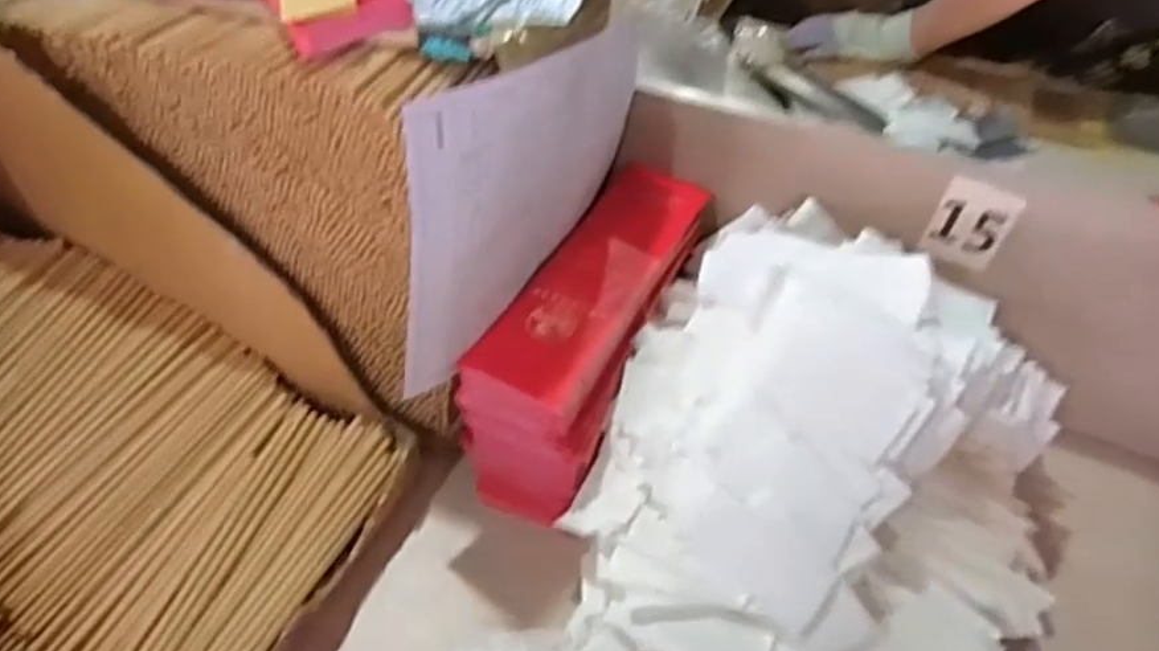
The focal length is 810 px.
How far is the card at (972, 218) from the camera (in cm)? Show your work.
Endpoints: (993, 185), (952, 264)
Real size ≈ 6.6 cm
Size in pixels = √((993 - 952)² + (264 - 185)²) = 89 px
Depth = focal length × real size / size in pixels = 810 × 6.6 / 89 = 60.1 cm
